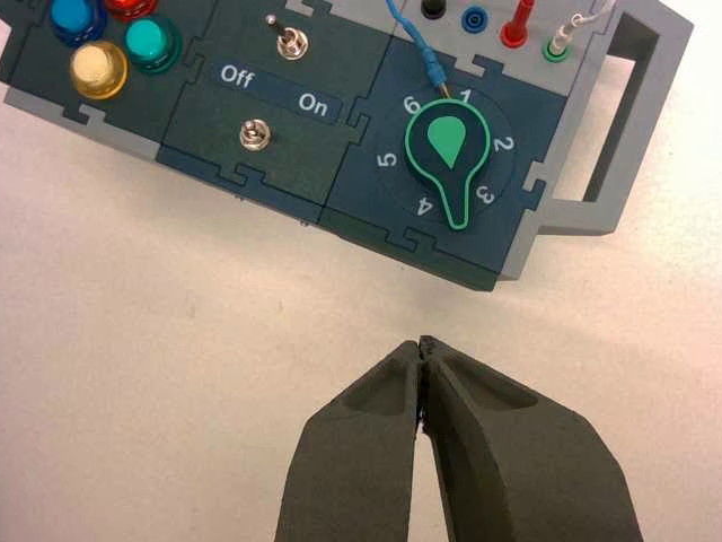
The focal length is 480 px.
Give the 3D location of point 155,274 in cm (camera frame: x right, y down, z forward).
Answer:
(-15.0, 0.3, 36.1)

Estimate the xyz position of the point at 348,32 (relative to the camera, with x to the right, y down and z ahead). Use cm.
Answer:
(-0.6, -12.8, 25.8)

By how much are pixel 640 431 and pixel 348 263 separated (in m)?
0.231

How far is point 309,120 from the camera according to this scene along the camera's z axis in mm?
259

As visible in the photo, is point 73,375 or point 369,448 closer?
point 369,448

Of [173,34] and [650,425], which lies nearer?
[173,34]

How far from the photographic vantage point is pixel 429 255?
0.248m

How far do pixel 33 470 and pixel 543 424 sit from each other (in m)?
0.421

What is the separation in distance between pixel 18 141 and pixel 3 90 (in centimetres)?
4.1

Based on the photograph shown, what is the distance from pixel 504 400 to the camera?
0.311 feet

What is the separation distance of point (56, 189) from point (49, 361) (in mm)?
130

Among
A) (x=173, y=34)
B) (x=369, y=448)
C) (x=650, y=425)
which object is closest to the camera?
(x=369, y=448)

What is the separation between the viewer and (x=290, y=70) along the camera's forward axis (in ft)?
0.857

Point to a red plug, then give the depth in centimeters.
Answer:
(517, 25), 23.4 centimeters

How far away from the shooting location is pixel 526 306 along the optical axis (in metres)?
0.325

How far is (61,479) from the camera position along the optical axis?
1.210 ft

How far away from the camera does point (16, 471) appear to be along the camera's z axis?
0.374 metres

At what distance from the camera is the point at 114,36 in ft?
0.908
